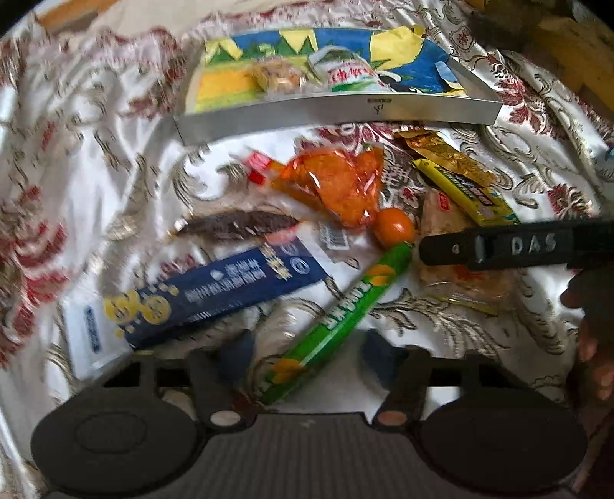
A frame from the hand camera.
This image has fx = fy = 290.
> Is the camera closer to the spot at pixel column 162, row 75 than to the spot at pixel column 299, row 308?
nope
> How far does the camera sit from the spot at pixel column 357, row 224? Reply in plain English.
I'd say 19.1 centimetres.
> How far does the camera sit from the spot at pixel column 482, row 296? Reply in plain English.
About 16.7 centimetres.
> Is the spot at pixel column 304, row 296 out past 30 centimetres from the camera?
nope
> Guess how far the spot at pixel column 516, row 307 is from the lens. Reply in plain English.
It's roughly 17.2 centimetres from the lens.
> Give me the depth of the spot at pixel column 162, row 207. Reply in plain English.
I'd estimate 19.2 centimetres.
